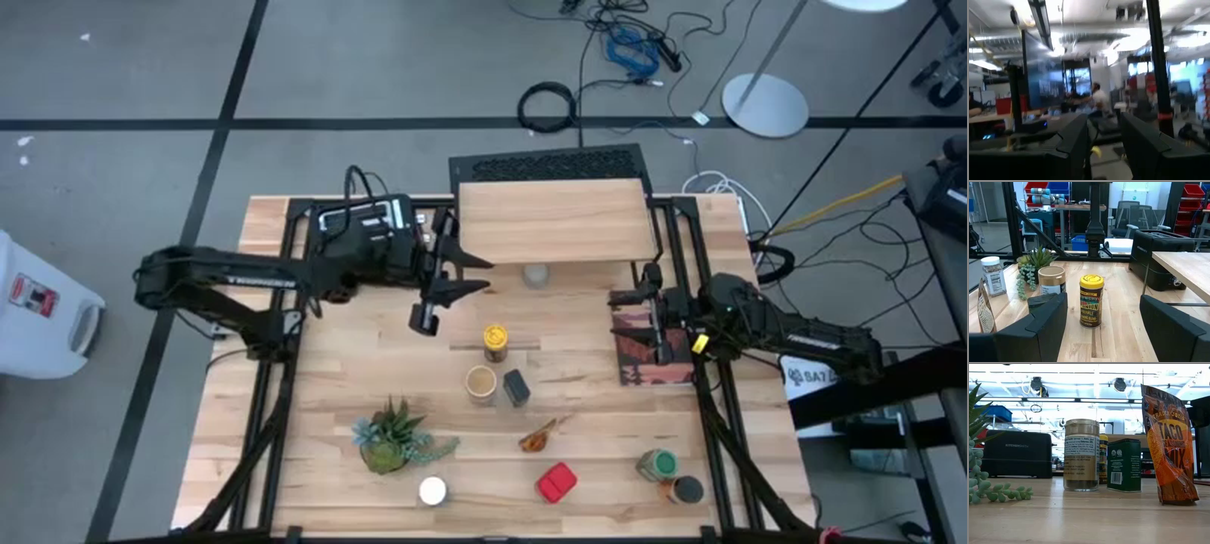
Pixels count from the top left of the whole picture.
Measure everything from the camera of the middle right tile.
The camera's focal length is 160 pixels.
The yellow-lidded jar located at (x=1091, y=301): how long? Tell me briefly.
Answer: Estimated 0.116 m.
Find the depth of the yellow-lidded jar located at (x=1091, y=301). Tell me briefly.
Answer: 0.325 m.
Before the grasp: does the yellow-lidded jar located at (x=1091, y=301) fit within a 0.02 m grip aperture? Return a boolean.
Answer: False
